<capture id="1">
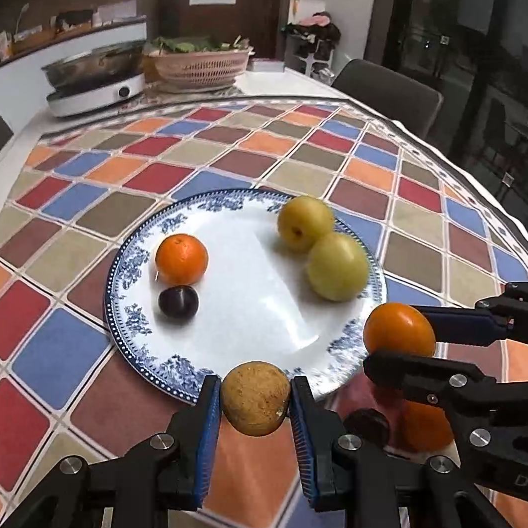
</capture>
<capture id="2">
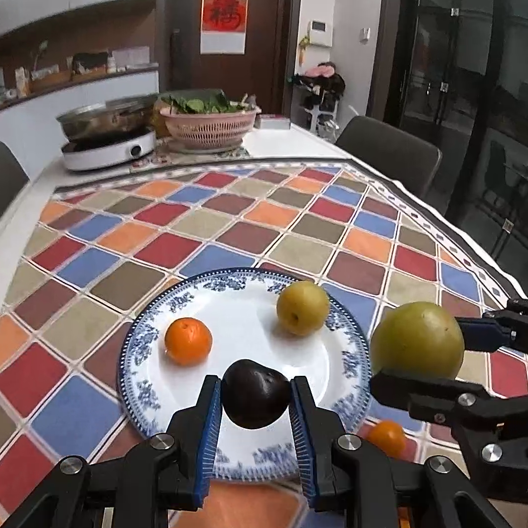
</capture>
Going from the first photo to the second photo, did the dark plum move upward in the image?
No
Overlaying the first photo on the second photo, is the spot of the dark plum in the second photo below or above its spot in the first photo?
Below
